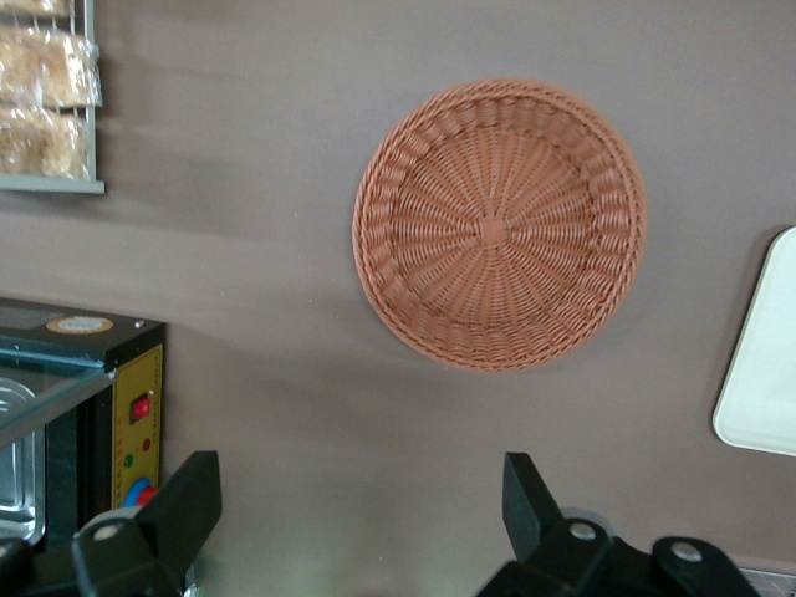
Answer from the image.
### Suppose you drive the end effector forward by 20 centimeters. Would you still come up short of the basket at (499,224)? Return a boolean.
true

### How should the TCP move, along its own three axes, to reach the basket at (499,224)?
right by 12.0 centimeters, up by 7.8 centimeters, forward by 37.4 centimeters

